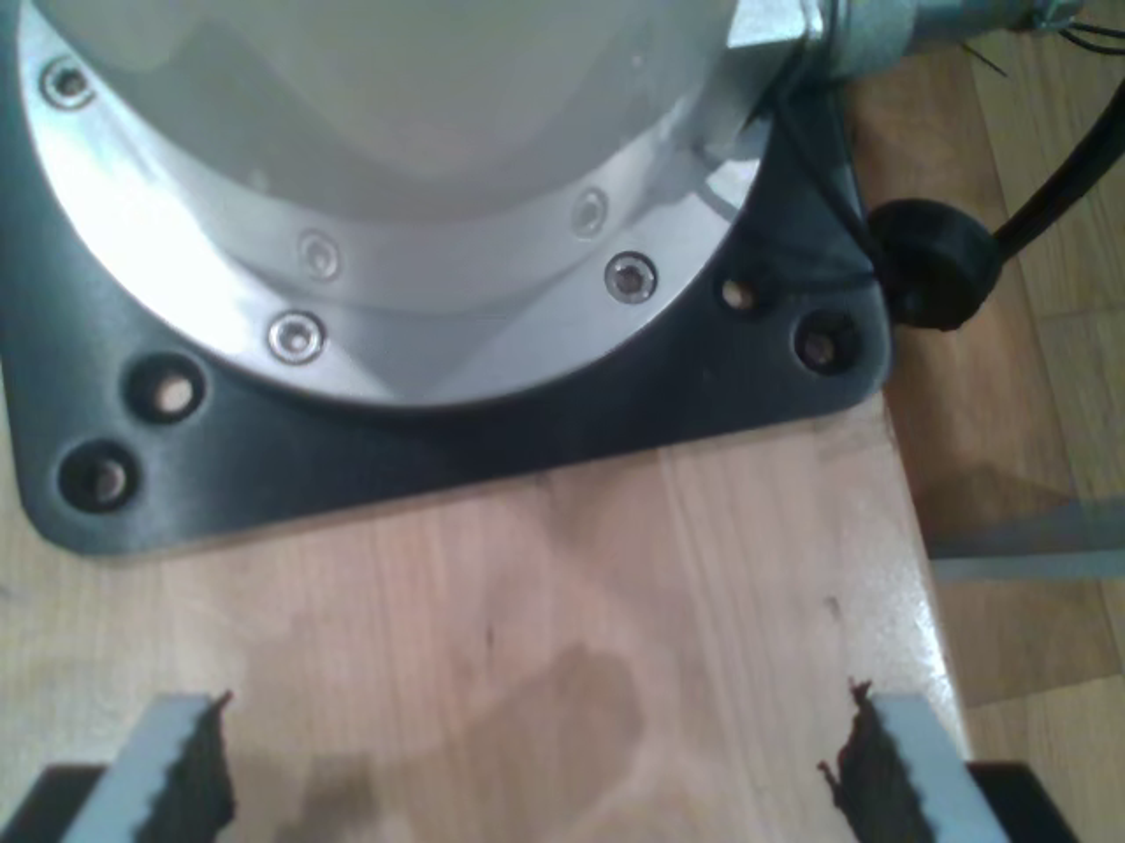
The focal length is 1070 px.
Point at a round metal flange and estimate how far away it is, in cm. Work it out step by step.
Pixel: (405, 350)
Endpoints: (49, 182), (699, 271)
Apparent span = √((699 − 49)² + (271 − 182)²) = 656 px
Actual span ≈ 10.1 cm
Depth = focal length × actual span ÷ apparent span = 1070 × 10.1 ÷ 656 = 16.5 cm
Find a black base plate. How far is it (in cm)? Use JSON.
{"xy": [264, 455], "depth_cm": 17.3}
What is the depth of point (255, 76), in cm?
7.3
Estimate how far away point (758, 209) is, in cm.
17.4
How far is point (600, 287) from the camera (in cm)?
13.8
